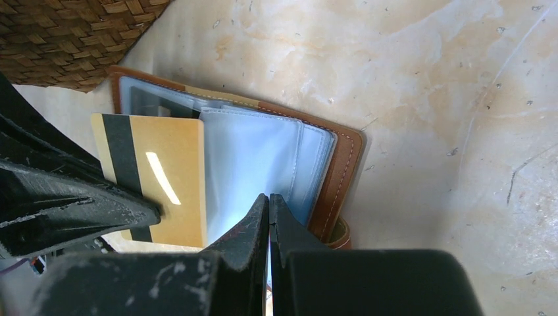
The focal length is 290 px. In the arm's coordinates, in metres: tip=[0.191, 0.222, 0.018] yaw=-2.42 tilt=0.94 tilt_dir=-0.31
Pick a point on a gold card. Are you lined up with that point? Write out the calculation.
Gold card: at (164, 177)
Where the gripper would land if lowered vertically: (281, 195)
Error right in the picture ≈ -0.050 m
Error up in the picture ≈ 0.010 m
Picture right, in the arm's axes = (cos(yaw), sin(yaw)) = (cos(-2.42), sin(-2.42)) = (-0.751, -0.661)
Picture up, in the arm's axes = (-sin(yaw), cos(yaw)) = (0.661, -0.751)
Move = error right × picture right + error up × picture up = -0.050 × (-0.751, -0.661) + 0.010 × (0.661, -0.751) = (0.044, 0.026) m
New position = tip + move = (0.191, 0.222) + (0.044, 0.026) = (0.235, 0.248) m
Length of the move = √(0.044² + 0.026²) = 0.051 m
Lined up (within 0.02 m)? 0.051 ≥ 0.02, so no
